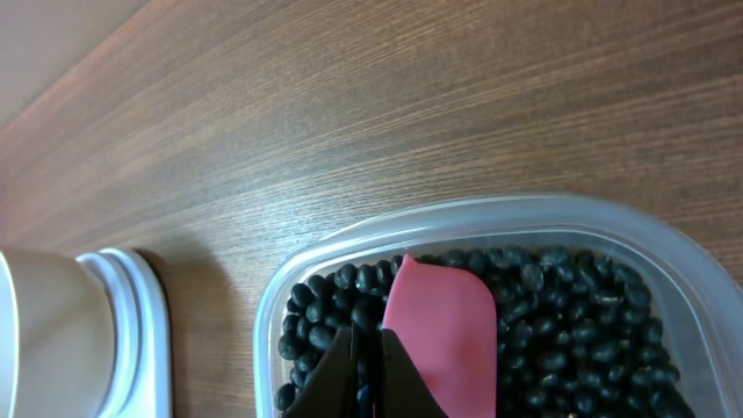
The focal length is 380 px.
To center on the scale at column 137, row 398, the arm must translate left.
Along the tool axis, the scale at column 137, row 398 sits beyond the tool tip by 13 centimetres.
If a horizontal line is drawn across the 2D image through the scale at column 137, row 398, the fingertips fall above it.
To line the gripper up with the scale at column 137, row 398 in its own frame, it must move 18 centimetres down.
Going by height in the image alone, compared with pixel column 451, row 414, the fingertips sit higher.
